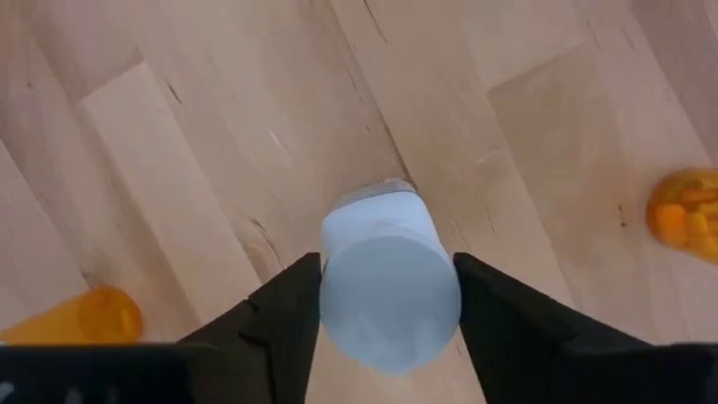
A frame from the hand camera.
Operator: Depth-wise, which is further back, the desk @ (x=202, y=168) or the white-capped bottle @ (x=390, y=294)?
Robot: the desk
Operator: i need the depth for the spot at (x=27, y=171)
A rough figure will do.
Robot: about 7 in
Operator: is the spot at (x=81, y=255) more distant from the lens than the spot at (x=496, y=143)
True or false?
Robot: true
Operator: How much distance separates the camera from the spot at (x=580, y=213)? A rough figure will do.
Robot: about 7 in
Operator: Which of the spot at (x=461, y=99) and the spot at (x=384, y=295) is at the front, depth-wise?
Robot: the spot at (x=384, y=295)
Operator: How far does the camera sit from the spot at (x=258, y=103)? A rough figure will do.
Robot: about 7 in
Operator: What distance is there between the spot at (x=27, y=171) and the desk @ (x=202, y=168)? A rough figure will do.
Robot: about 4 in
